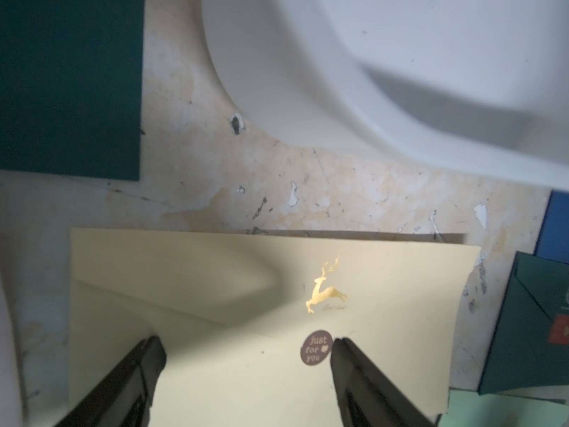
Input: Compared to the yellow envelope @ (219,292), which way vertically is the dark green envelope @ (31,70) in the image, down or up?
Output: Up.
Input: What horizontal direction in the frame should the dark green envelope @ (31,70) be shifted so that it lines up with the gripper?
Output: Right.
Input: Would the yellow envelope @ (219,292) be to the right of the fingers in this picture? (yes/no)
Output: No.
